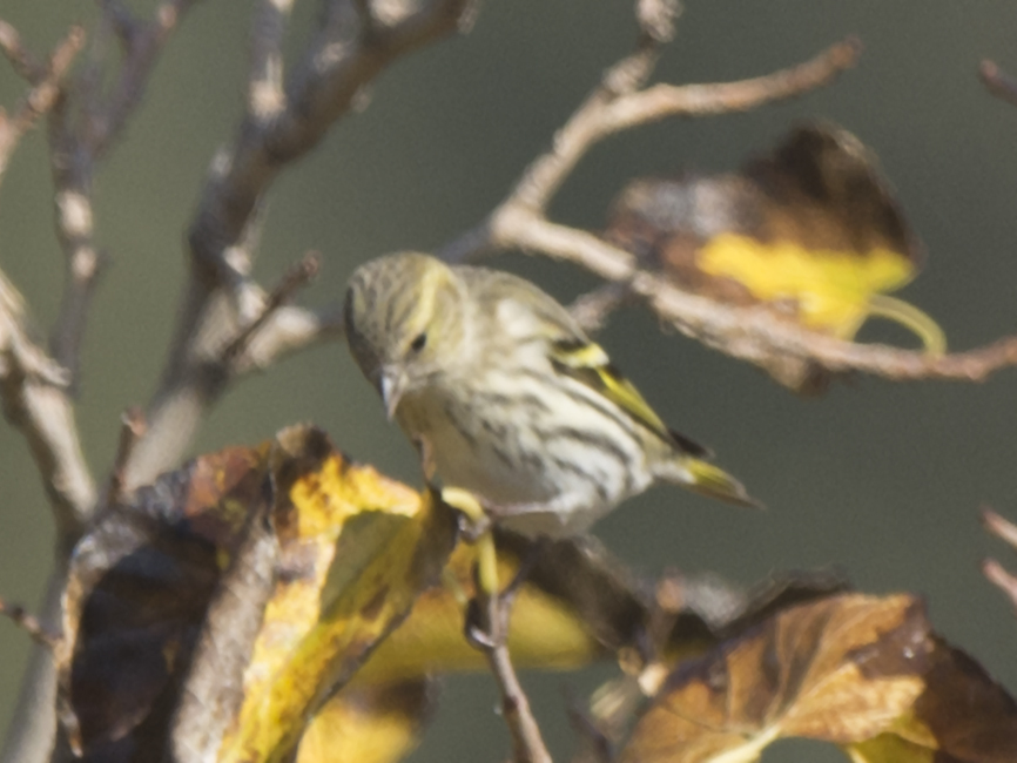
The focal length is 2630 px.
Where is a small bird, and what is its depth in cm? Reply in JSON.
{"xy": [512, 397], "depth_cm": 62.6}
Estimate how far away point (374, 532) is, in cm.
39.9
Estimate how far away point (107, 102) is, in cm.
53.8
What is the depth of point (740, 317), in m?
0.486
